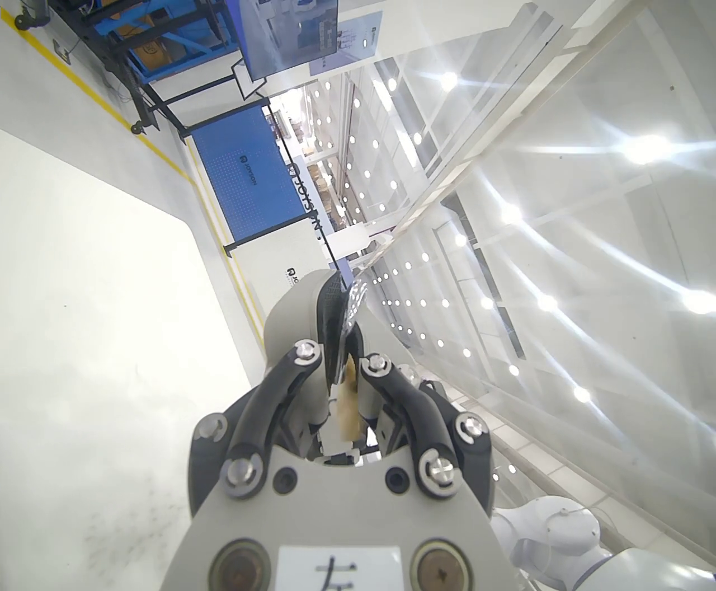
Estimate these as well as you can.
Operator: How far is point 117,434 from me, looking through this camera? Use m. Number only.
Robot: 0.3
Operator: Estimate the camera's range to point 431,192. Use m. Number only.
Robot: 8.2
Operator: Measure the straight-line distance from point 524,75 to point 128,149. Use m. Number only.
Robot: 6.5
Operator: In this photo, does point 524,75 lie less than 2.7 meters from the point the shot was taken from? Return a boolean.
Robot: False
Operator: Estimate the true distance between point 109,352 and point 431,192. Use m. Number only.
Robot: 9.0
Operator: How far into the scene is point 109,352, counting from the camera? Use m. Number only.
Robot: 0.3
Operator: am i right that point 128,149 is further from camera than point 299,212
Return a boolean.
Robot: False
